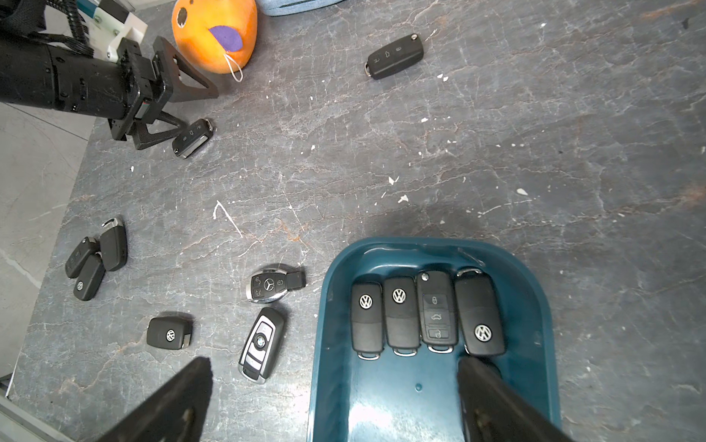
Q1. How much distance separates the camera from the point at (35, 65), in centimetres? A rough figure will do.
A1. 21cm.

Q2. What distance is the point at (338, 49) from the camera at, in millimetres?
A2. 351mm.

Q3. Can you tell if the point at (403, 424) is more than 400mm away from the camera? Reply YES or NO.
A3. NO.

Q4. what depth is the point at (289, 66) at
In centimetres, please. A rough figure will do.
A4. 37cm.

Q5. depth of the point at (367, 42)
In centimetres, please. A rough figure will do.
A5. 34cm.

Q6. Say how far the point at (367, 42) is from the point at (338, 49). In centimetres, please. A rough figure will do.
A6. 4cm.

